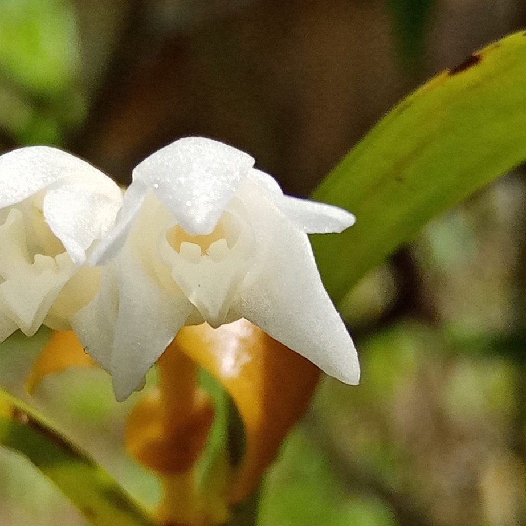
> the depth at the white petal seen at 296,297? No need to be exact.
It's roughly 0.05 meters from the lens.
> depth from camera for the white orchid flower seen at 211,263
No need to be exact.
It's about 0.05 meters away.
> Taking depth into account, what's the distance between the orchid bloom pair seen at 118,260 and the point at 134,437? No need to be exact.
Around 0.03 meters, point to point.
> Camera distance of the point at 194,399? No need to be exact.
Depth: 0.08 meters.
